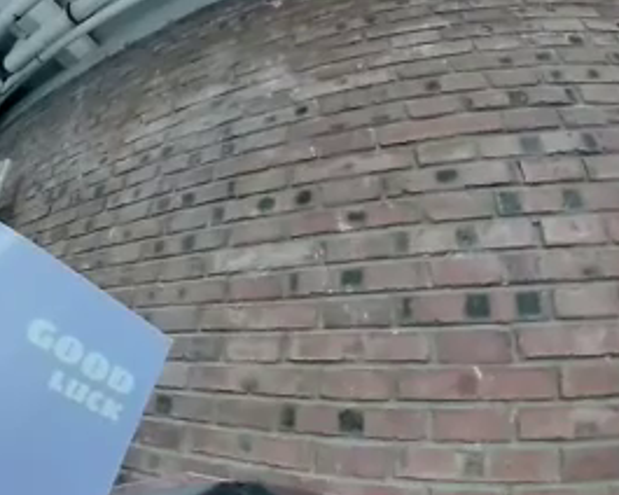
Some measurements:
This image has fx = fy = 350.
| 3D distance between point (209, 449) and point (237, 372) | 0.15 metres |
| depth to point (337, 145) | 0.75 metres |
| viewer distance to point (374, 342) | 0.56 metres |
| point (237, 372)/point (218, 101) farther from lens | point (218, 101) |
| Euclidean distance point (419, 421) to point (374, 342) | 0.14 metres |
